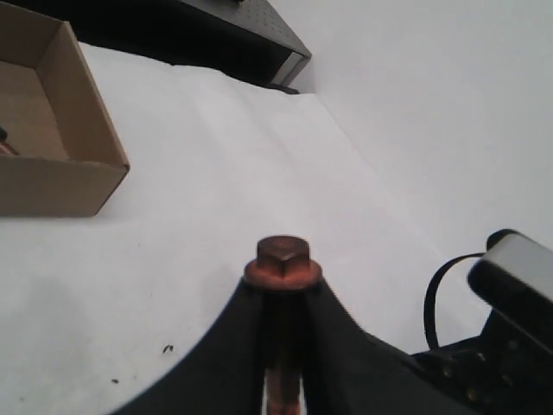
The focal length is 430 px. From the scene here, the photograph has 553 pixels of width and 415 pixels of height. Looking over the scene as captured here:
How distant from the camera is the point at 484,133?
66.3cm

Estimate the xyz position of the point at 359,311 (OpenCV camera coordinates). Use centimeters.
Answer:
(8.4, 12.4, 43.3)

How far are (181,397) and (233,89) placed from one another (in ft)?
1.836

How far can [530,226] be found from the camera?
2.090 feet

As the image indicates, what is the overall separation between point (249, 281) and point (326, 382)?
0.130ft

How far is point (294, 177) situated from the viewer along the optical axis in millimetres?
540

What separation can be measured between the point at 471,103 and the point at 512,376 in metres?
0.552

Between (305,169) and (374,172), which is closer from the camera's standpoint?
(305,169)

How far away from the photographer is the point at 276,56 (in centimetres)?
75.0

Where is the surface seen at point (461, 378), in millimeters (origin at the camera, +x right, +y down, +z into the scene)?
(89, 92, 209)

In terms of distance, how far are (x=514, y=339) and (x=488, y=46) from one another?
568 mm

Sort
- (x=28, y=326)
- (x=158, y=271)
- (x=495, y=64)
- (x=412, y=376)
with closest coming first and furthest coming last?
(x=412, y=376), (x=28, y=326), (x=158, y=271), (x=495, y=64)

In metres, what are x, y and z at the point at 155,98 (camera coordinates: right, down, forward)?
(-0.125, -0.093, 0.441)

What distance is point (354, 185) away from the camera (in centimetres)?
66.9

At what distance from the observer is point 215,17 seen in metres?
0.585

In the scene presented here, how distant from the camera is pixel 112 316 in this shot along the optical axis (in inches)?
9.88

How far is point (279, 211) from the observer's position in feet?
1.511

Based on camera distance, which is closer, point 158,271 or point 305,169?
point 158,271

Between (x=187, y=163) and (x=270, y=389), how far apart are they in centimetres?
31.6

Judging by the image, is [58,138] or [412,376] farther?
[58,138]

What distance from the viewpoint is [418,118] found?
72.0cm

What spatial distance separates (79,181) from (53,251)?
0.044 m

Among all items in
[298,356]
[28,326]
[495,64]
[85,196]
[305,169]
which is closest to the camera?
[298,356]
